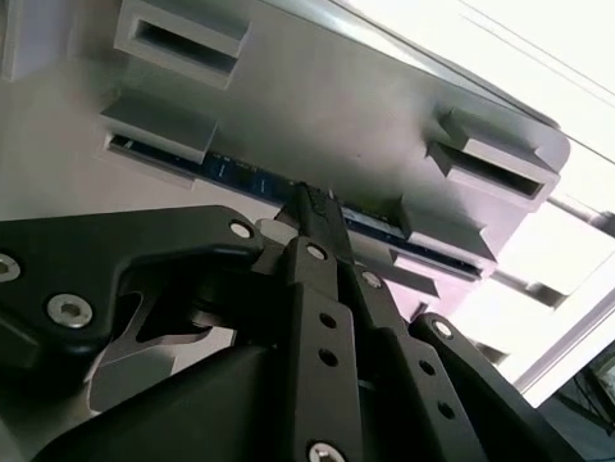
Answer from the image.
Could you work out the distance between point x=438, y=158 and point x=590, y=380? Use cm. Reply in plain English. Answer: approx 118.8 centimetres
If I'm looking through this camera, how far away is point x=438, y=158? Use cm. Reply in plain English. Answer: 17.9 centimetres.
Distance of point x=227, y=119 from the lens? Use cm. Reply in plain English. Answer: It's about 18.1 centimetres away.
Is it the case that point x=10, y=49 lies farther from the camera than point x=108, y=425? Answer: Yes.
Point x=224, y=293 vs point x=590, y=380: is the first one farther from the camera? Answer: No.
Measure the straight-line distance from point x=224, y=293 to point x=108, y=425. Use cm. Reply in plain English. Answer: 5.4 centimetres
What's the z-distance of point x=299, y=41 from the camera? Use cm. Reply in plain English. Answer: It's roughly 16.9 centimetres from the lens.
